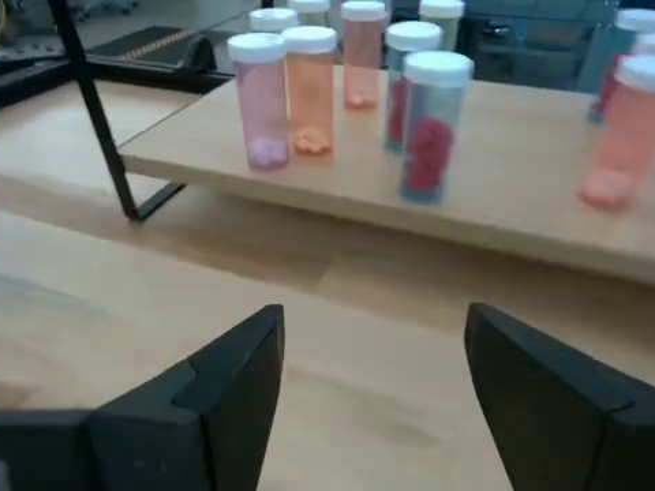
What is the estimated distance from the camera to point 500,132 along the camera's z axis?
0.958 ft

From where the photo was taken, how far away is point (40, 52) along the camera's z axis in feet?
1.641

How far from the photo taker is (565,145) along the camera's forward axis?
10.90 inches

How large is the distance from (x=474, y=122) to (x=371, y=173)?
0.106m

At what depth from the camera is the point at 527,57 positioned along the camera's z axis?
3057mm

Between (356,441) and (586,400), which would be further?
(356,441)

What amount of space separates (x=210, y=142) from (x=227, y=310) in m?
0.104

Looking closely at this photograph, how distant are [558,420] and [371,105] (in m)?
0.270

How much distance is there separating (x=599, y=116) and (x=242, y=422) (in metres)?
0.311

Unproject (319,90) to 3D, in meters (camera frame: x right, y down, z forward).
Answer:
(-0.004, -0.079, 0.230)

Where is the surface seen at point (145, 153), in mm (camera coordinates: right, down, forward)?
(-104, -53, 256)

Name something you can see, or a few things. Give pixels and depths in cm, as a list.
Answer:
- shelf (509, 198): 22.8 cm

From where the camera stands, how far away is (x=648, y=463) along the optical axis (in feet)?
0.169

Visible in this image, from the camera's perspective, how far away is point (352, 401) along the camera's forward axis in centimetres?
18.9

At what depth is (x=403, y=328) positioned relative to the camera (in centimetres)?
22.1

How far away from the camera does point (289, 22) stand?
0.876 feet

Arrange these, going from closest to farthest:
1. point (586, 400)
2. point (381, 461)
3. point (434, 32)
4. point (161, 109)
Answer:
1. point (586, 400)
2. point (381, 461)
3. point (434, 32)
4. point (161, 109)

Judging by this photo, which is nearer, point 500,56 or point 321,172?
point 321,172
